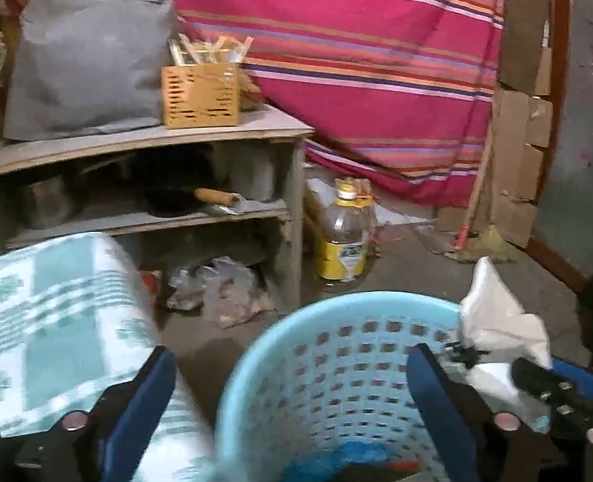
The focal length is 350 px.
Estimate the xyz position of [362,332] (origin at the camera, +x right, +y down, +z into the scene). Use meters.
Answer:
(0.059, 0.080, 0.300)

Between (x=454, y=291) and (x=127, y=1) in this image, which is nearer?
(x=127, y=1)

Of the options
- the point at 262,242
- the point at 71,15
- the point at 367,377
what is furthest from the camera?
the point at 262,242

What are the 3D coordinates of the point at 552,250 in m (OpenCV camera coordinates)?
(1.145, 0.028, 1.275)

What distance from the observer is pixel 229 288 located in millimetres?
913

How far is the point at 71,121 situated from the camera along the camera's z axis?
650 mm

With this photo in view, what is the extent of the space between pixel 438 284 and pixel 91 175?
1.173 m

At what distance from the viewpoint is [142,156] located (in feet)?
2.950

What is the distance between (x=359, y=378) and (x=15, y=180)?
87.0 centimetres

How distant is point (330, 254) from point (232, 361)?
434mm

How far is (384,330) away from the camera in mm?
304

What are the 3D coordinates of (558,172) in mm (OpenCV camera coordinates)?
(1131, -313, 1194)

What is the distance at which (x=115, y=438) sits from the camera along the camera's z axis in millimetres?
66

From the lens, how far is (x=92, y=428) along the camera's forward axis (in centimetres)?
6.6

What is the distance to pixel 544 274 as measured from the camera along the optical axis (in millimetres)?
1273

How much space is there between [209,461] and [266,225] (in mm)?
847

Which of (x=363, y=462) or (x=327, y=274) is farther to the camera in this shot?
(x=327, y=274)

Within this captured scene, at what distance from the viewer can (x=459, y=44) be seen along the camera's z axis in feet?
3.533

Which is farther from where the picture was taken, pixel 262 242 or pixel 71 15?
pixel 262 242

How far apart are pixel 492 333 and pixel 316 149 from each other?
1.055 m

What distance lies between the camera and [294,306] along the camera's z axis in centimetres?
93.0

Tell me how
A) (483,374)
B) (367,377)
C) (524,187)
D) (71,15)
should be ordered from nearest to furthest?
1. (483,374)
2. (367,377)
3. (71,15)
4. (524,187)

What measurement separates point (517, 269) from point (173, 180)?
4.463ft
